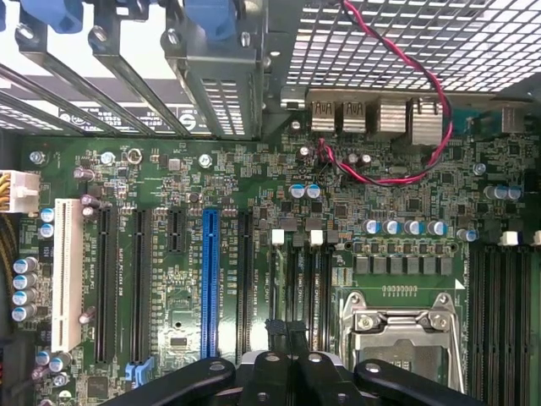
[INFO] Euclidean distance the CPU socket near (397,325) to the spot at (519,123): 134 millimetres
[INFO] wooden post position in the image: no wooden post visible
[INFO] estimated 3D distance, the spot at (39,175) to the silver ports near (390,118): 205 millimetres
[INFO] spatial distance the spot at (478,250) to the spot at (172,273): 187 millimetres
